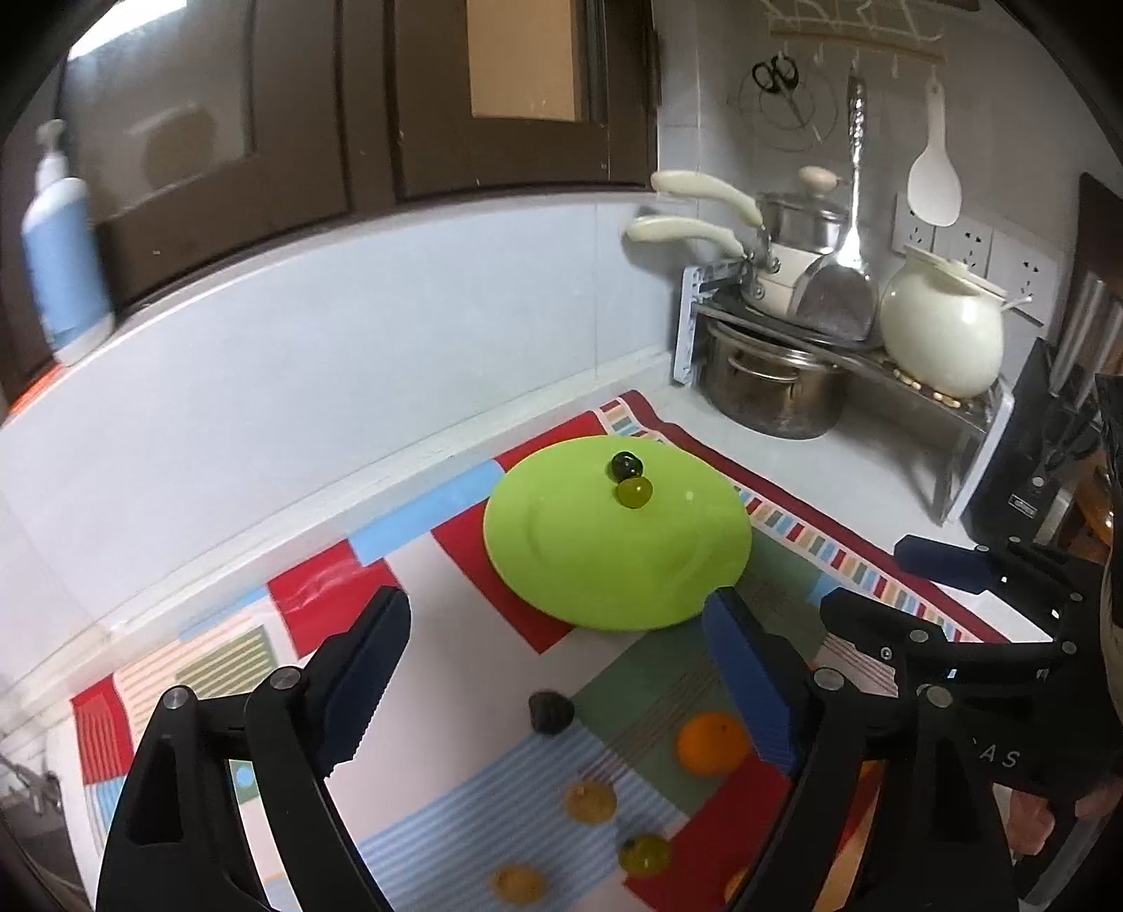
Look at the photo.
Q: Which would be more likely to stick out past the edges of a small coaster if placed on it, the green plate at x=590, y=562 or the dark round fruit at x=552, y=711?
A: the green plate
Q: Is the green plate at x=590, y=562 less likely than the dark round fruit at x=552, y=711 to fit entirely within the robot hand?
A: yes
